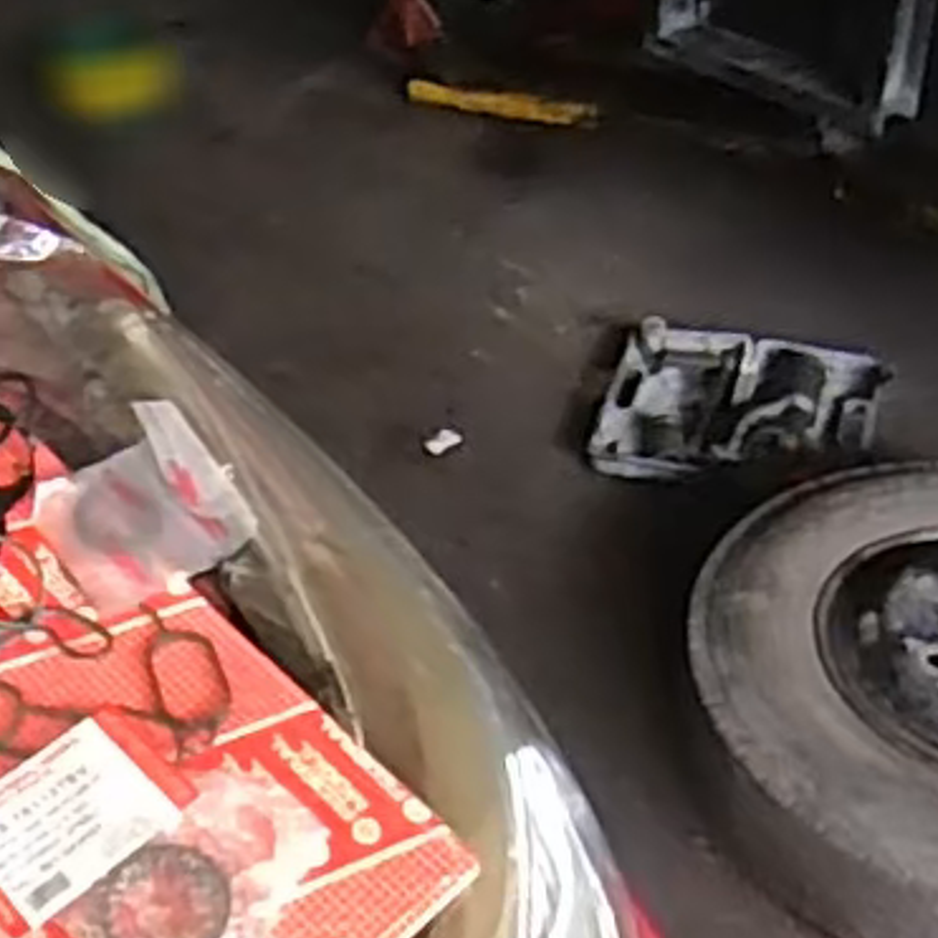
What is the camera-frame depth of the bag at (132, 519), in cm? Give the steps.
Opposite edges: (68, 576), (215, 457)
Physical size parallel to the image plane ~ 9.9 cm
Size in the image = sqrt((215 - 68)**2 + (576 - 457)**2) = 189 px
Focal length ~ 1400 px
Distance from the camera = focal length * physical size / size in the image = 1400 * 9.9 / 189 = 73.3 cm
